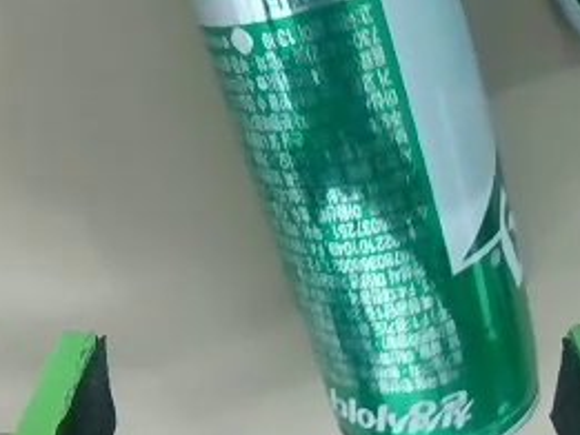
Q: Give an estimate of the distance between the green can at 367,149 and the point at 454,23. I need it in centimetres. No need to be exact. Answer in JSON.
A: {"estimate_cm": 3}
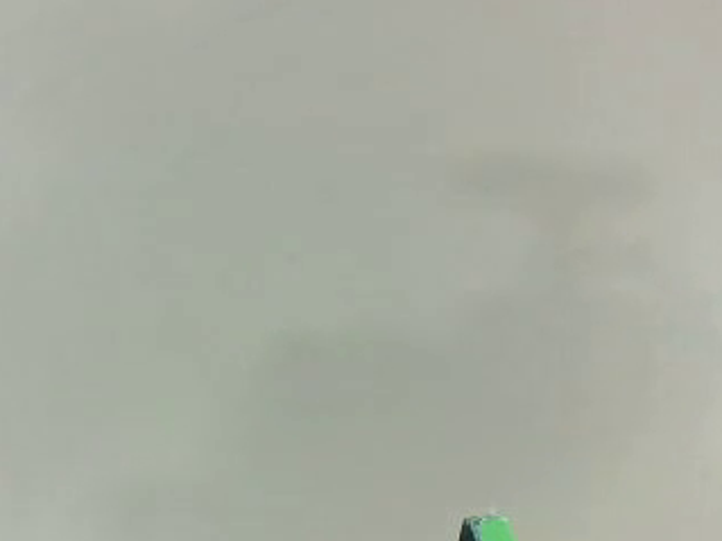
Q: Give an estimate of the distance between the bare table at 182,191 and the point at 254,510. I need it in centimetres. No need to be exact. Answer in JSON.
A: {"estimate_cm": 14}
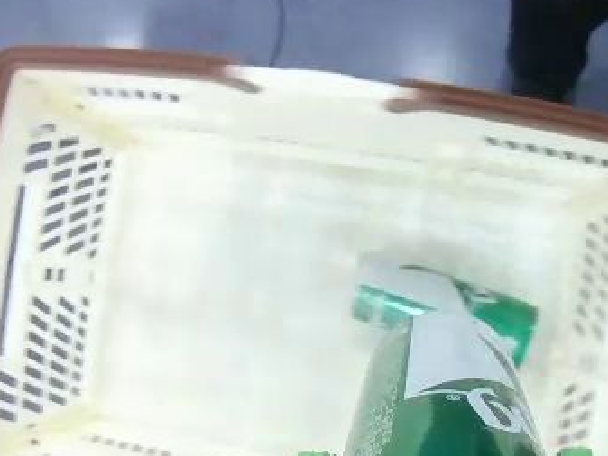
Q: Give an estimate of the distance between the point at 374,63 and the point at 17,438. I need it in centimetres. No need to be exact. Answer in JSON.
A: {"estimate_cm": 118}
